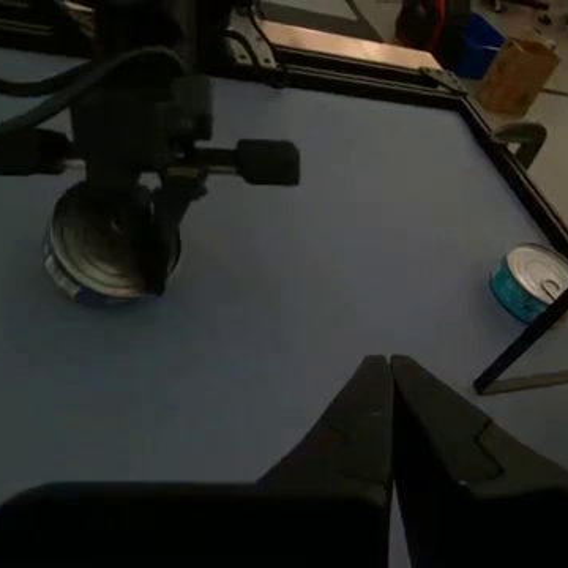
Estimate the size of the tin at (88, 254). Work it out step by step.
Real span ~ 7.8 cm
Opposite edges: (72, 190), (101, 305)
Apparent span = sqrt((101 - 72)**2 + (305 - 190)**2) = 119 px
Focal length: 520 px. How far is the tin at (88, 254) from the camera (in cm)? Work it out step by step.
Distance from the camera = focal length * real span / apparent span = 520 * 7.8 / 119 = 34.1 cm
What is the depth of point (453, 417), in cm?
7.5
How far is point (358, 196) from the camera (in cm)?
53.2
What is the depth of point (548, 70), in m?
2.82
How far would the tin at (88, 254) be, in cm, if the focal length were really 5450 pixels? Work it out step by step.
Distance from the camera = focal length * real span / apparent span = 5450 * 7.8 / 119 = 357.2 cm
